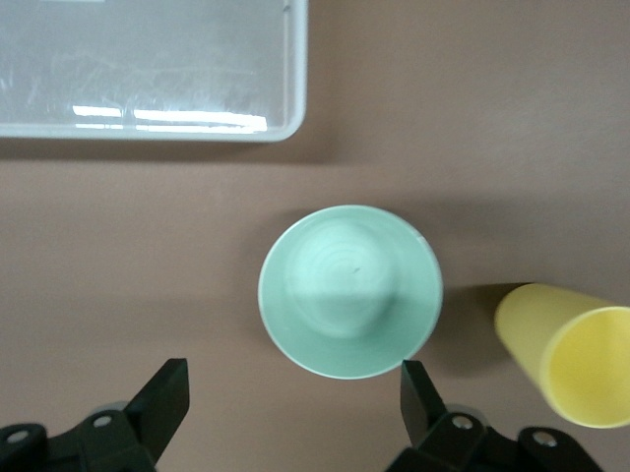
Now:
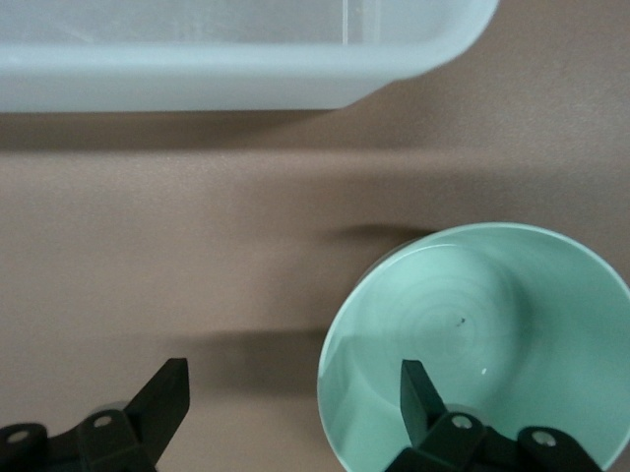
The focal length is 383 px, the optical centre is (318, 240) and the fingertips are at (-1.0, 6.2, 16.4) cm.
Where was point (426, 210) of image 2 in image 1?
[325, 200]
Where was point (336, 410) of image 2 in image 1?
[277, 323]
